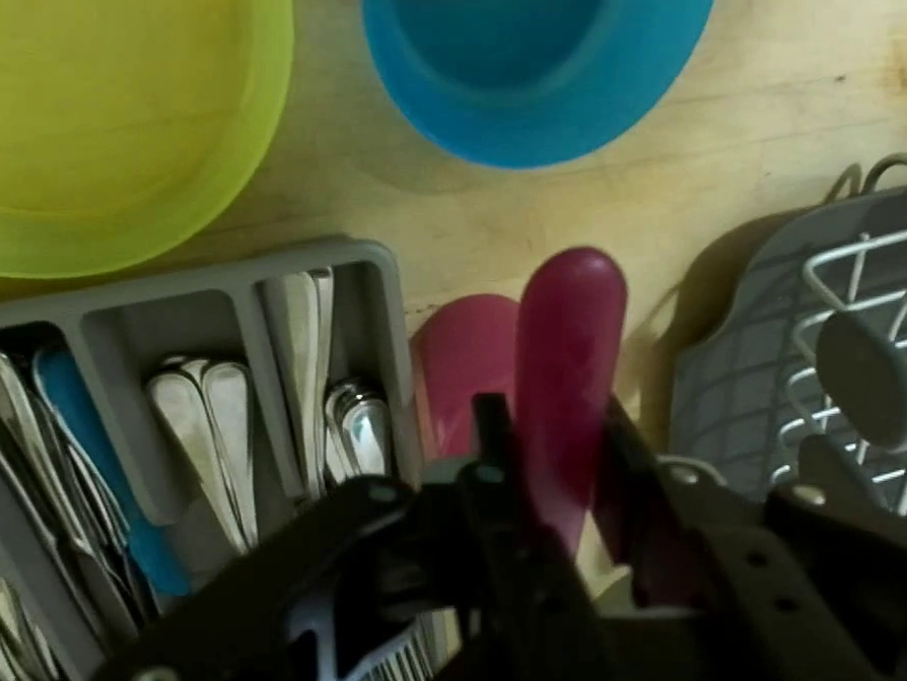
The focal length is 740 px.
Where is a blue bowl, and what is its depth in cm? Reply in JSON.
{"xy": [524, 75], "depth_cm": 29.5}
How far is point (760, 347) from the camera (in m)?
0.372
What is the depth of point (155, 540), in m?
0.362
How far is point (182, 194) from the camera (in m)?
0.288
